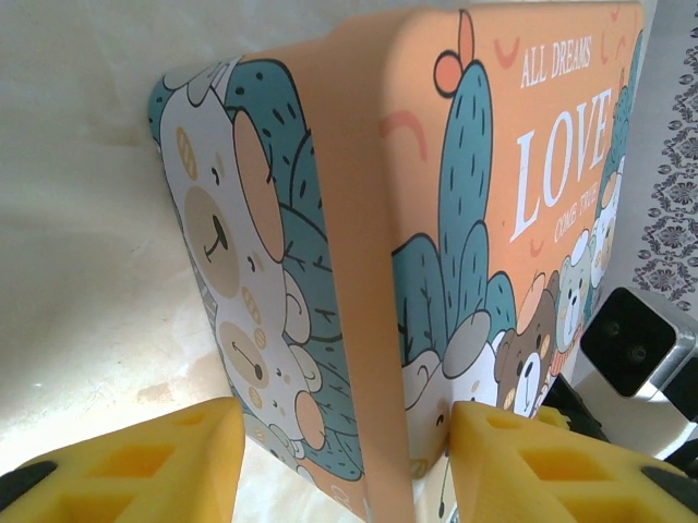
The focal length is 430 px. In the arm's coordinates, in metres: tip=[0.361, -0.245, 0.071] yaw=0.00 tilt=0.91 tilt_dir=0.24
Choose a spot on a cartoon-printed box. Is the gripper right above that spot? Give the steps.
Cartoon-printed box: pixel (396, 184)
Spot straight below the gripper: (345, 421)
Offset right in the image: about -0.013 m (measured in the arm's xy plane; from this camera angle, the point appears right of the landing spot)
Offset up in the image: about 0.053 m
Image right, in the arm's axes = (cos(yaw), sin(yaw)) = (cos(0.00), sin(0.00)) = (1.000, 0.000)
Image up, in the arm's axes = (-sin(yaw), cos(yaw)) = (0.000, 1.000)
Move = offset right * image right + offset up * image up = -0.013 * (1.000, 0.000) + 0.053 * (0.000, 1.000) = (-0.013, 0.053) m
New position = tip + move = (0.361, -0.245) + (-0.013, 0.053) = (0.348, -0.192) m
Length of the move = sqrt((-0.013)^2 + 0.053^2) = 0.055 m
Lined up (within 0.02 m)? 0.055 >= 0.02, so no
